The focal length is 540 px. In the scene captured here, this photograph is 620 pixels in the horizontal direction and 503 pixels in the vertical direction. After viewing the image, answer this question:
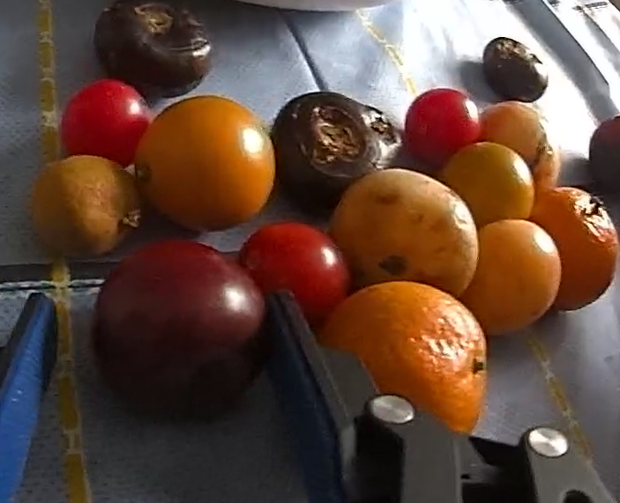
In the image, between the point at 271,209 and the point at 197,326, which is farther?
the point at 271,209

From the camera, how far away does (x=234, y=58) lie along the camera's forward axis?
0.664ft

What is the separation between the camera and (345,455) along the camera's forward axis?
0.243 ft

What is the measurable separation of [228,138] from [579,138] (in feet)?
0.79

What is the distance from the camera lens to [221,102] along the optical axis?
14.1 cm

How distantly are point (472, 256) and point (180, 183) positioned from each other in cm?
8.4

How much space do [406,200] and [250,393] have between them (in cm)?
6.5

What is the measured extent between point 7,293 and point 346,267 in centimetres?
8.9

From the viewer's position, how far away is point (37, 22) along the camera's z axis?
6.84 inches

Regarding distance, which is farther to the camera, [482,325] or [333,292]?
[482,325]

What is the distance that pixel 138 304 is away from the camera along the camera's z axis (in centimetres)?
10.0

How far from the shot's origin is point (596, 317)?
210mm

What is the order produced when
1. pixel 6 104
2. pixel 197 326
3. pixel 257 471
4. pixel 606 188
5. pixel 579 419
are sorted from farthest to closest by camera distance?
pixel 606 188 → pixel 579 419 → pixel 6 104 → pixel 257 471 → pixel 197 326

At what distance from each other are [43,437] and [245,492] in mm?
49

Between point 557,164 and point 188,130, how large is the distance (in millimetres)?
158

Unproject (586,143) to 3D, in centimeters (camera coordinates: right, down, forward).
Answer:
(16.9, -5.6, 29.1)

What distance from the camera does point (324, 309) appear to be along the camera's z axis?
0.14 metres

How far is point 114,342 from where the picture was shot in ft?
0.33

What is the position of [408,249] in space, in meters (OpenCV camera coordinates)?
(0.027, 0.000, 0.145)

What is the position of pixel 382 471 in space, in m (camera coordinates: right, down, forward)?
(0.012, 0.031, 0.073)

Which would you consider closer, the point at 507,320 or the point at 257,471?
the point at 257,471

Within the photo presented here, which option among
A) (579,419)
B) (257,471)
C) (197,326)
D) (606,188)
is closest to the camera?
(197,326)

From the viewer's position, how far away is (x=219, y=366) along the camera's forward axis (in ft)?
0.34
